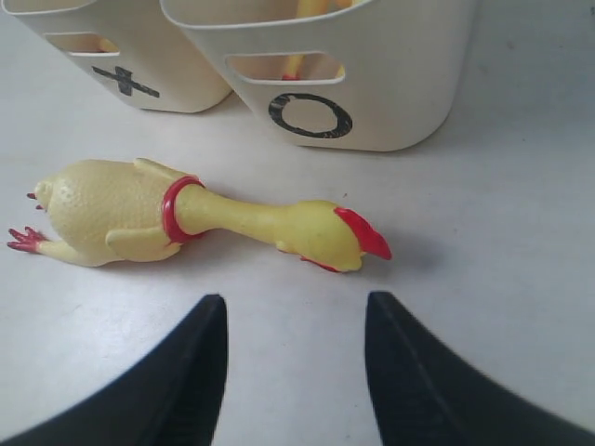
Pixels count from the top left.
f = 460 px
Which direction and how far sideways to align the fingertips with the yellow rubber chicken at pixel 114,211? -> left 13.2 cm
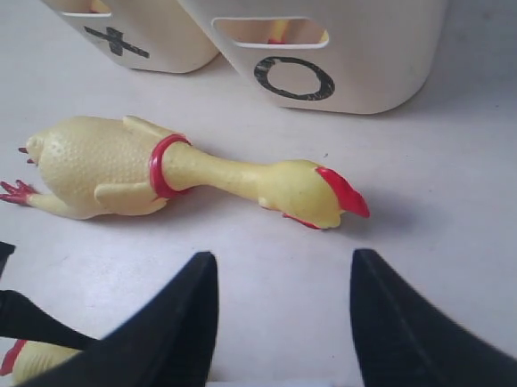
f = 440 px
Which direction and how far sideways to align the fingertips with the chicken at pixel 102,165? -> left 13.8 cm
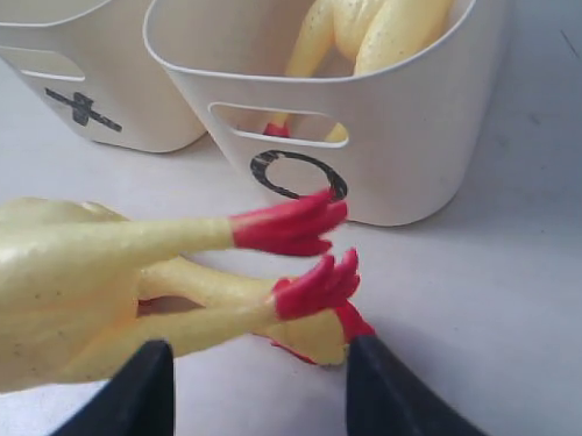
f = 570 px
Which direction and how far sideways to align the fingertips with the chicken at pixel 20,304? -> left 7.7 cm
